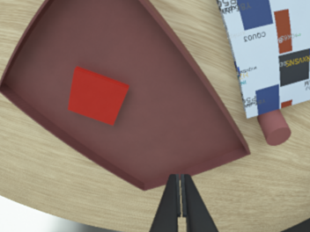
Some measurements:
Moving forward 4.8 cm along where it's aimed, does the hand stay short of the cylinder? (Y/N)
Y

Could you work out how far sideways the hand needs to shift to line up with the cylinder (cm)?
10.6 cm to the right

